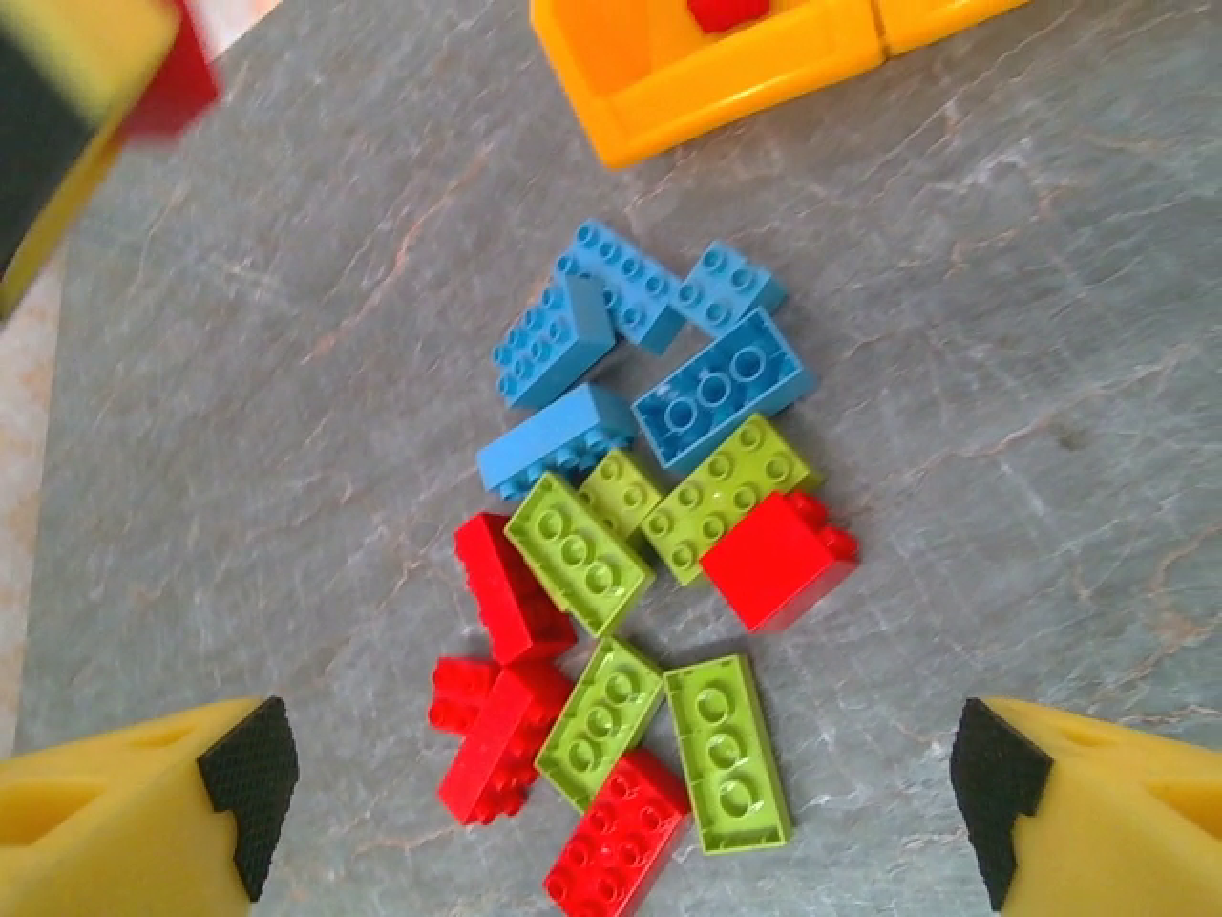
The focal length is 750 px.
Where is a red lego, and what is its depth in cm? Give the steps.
Position in the image: (617, 851)
Endpoints: (583, 819), (662, 866)
Size in the image = sqrt((662 - 583)^2 + (866 - 819)^2) = 92 px
Real size: about 3.3 cm
Depth = focal length * real size / size in the image = 750 * 3.3 / 92 = 26.9 cm
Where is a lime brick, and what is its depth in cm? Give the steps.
Position in the image: (608, 711)
Endpoints: (563, 794), (640, 653)
Size in the image = sqrt((640 - 563)^2 + (794 - 653)^2) = 161 px
Real size: about 6.6 cm
Depth = focal length * real size / size in the image = 750 * 6.6 / 161 = 30.7 cm
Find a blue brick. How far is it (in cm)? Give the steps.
Position in the image: (749, 371)
Endpoints: (653, 448), (787, 346)
Size in the image = sqrt((787 - 653)^2 + (448 - 346)^2) = 168 px
Real size: about 6.4 cm
Depth = focal length * real size / size in the image = 750 * 6.4 / 168 = 28.6 cm
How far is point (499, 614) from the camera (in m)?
0.307
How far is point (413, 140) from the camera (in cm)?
44.8
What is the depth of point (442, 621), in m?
0.364
